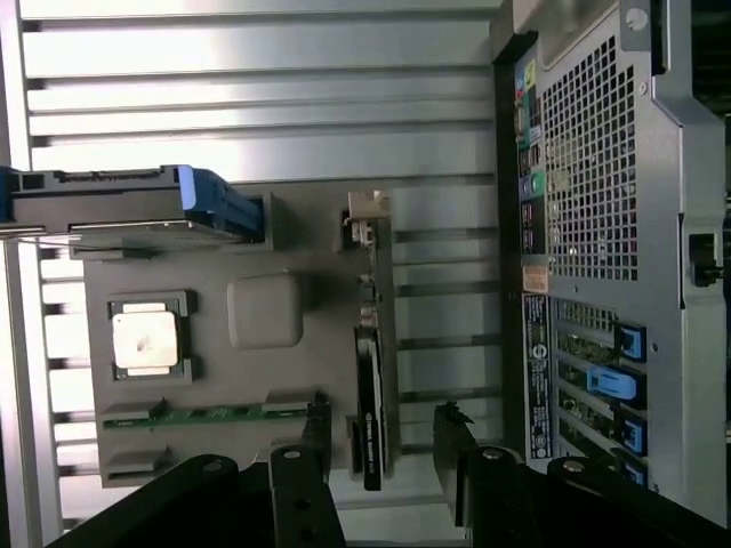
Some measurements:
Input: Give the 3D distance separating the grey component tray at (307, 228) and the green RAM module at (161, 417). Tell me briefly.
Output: roughly 0.163 m
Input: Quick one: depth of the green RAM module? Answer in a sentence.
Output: That's 0.302 m.
